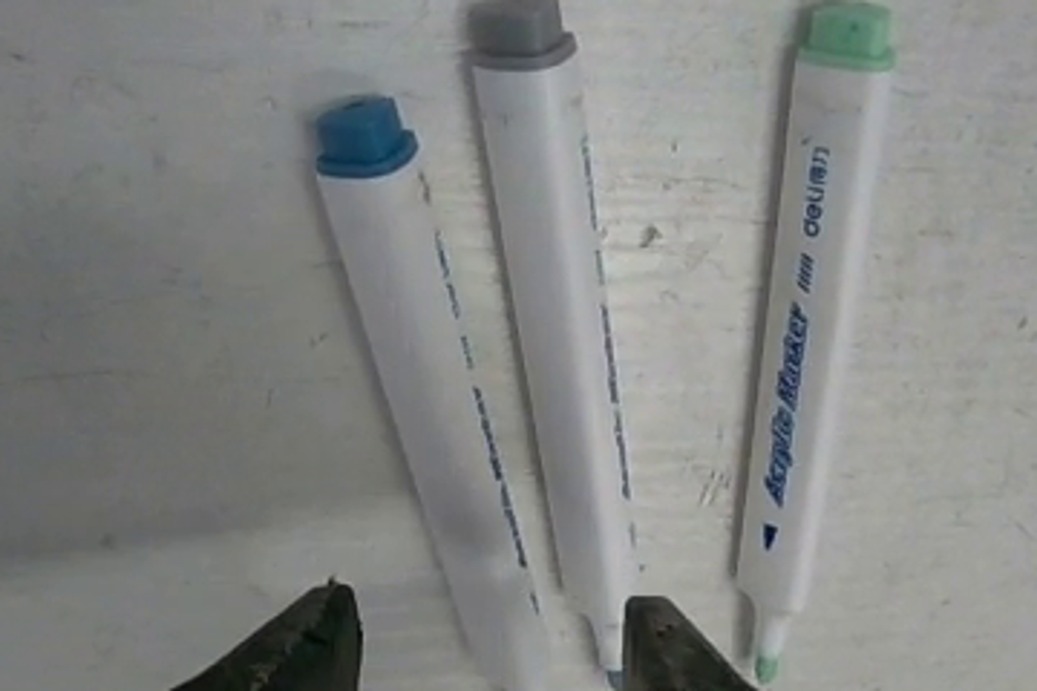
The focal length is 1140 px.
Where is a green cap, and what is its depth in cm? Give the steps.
Pixel: (851, 33)
Endpoints: (807, 37), (888, 37)
Apparent span = 888 − 807 = 81 px
Physical span ≈ 1.0 cm
Depth = focal length × physical span / apparent span = 1140 × 1.0 / 81 = 14.1 cm
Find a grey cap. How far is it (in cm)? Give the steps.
Pixel: (519, 33)
Endpoints: (470, 30), (566, 30)
Apparent span = 566 − 470 = 96 px
Physical span ≈ 1.2 cm
Depth = focal length × physical span / apparent span = 1140 × 1.2 / 96 = 14.2 cm
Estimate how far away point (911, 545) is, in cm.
20.3
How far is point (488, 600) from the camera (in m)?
0.173
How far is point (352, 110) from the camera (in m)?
0.134
